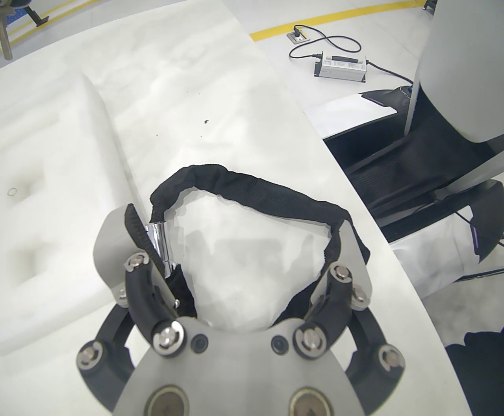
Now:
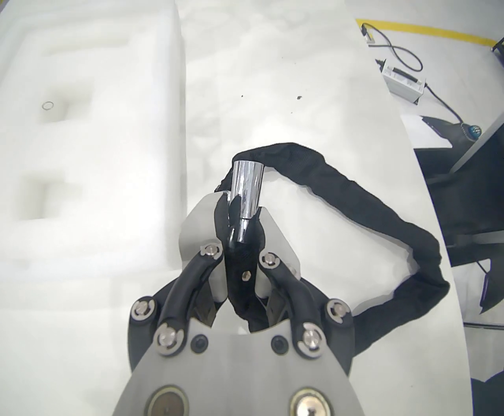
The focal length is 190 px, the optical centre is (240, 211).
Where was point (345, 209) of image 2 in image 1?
[257, 205]
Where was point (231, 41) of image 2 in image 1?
[143, 91]
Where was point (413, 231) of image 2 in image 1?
[318, 209]
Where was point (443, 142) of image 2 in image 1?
[386, 110]
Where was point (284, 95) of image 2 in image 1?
[193, 123]
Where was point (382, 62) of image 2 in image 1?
[320, 55]
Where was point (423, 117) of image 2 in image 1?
[363, 93]
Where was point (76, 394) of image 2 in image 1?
out of view
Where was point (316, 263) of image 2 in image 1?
[242, 261]
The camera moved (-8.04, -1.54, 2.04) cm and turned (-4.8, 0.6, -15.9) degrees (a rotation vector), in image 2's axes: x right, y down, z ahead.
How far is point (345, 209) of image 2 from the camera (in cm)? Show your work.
Match in image 1: (257, 205)
Lens distortion: small
Without the rotation = (257, 205) rotated by (4.8, -0.6, 15.9) degrees = (258, 194)
Disparity in x = 258 − 345 = -87 px
Pixels from centre = 258 − 240 = 18 px
Depth = (focal length × move right − pixels from centre × move ahead) / disparity = (190 × (-8.04) − 18 × 2.04) / (-87) = (-1527.6 − 36.72) / (-87) = -1564.32 / (-87) = 18.0 cm
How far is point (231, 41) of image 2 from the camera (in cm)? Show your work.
Match in image 1: (143, 91)
Lens distortion: too large to triangulate
Depth by eye ≈ 24.0 cm
